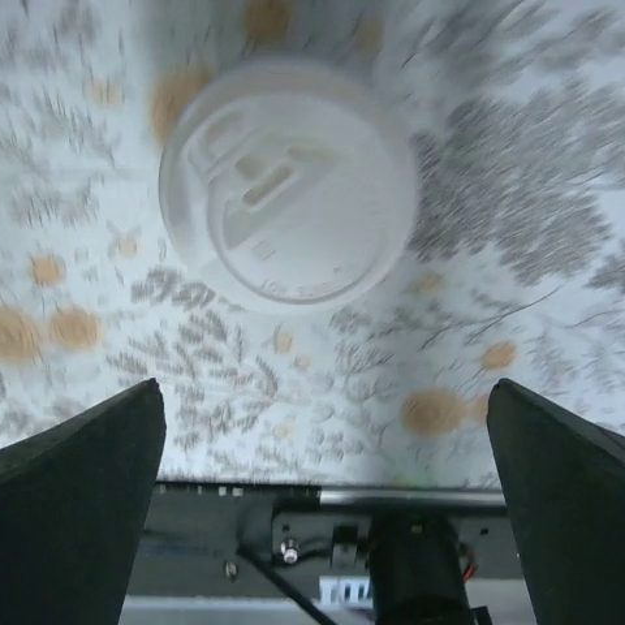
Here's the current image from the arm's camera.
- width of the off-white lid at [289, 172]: 8.5cm
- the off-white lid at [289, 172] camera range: 18.2cm
